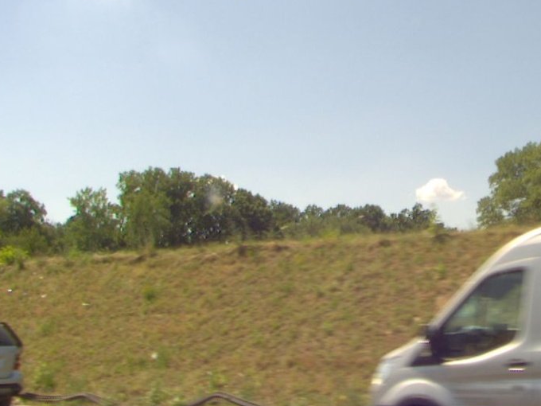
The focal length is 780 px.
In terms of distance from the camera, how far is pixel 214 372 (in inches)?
575

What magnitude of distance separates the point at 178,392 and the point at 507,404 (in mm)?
9226

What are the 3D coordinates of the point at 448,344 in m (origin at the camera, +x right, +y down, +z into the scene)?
(1.71, 1.28, 7.27)

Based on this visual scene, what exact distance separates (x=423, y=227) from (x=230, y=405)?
19.5 feet

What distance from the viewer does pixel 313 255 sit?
18055mm

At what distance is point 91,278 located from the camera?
73.6 feet

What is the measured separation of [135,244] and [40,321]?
10.4ft

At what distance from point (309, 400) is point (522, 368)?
658 cm

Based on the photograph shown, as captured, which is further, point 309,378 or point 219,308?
point 219,308

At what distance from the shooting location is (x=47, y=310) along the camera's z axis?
848 inches

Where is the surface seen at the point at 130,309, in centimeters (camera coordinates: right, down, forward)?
(-332, 248, 1937)

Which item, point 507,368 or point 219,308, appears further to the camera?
point 219,308

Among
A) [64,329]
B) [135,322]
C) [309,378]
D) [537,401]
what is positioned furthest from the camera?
[64,329]

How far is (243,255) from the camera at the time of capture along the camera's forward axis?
64.3 feet

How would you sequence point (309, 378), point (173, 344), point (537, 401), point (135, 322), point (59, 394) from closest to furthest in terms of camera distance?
point (537, 401)
point (309, 378)
point (59, 394)
point (173, 344)
point (135, 322)

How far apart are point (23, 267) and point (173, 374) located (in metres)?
11.7

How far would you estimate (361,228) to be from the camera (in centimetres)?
1820

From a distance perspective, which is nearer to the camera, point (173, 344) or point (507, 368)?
point (507, 368)

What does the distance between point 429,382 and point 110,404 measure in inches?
322

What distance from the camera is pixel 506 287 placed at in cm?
730

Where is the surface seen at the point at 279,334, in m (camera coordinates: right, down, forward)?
(0.18, 2.46, 15.28)

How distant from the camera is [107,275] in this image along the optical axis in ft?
72.6

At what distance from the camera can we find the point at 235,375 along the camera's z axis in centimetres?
1461
